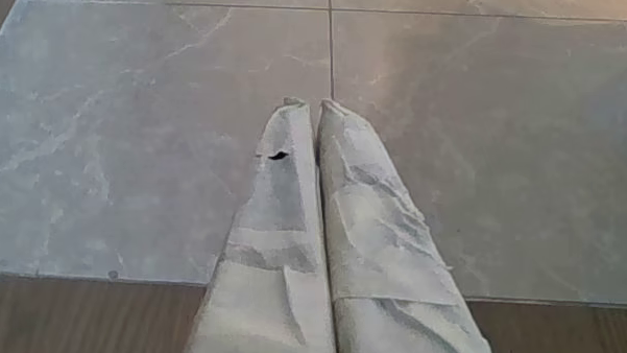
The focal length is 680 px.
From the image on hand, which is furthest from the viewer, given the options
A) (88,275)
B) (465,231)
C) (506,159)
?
(506,159)

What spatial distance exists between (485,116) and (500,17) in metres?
0.284

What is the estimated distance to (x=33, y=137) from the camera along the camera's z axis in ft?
3.252

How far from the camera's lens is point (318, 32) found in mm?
1220

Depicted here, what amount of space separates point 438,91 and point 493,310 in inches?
16.03

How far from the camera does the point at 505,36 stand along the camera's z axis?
1241 millimetres

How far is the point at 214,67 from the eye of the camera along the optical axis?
1.132 metres

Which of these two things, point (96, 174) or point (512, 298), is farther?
point (96, 174)

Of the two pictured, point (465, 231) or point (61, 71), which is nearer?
point (465, 231)

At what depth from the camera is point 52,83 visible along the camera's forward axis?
107.9 cm

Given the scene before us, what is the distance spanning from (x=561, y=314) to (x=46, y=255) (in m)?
0.649

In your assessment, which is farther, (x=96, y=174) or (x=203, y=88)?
(x=203, y=88)

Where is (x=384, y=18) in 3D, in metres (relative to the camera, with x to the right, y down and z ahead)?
(0.127, -0.293, 1.262)

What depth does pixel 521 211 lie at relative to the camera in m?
0.965

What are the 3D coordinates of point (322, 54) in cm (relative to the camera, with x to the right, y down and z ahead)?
(1.3, -21.0, 117.3)

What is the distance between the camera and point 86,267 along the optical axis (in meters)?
0.844

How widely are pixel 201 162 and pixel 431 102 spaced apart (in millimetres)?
386

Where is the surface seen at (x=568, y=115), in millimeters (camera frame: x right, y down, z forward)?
(397, -97, 1107)

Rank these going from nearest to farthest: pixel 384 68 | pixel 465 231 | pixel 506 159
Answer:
pixel 465 231 → pixel 506 159 → pixel 384 68

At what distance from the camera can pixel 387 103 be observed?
1.099 metres

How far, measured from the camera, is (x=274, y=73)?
3.720 feet

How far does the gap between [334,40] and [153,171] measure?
0.431 metres

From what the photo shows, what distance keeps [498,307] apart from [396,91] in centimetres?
40.8
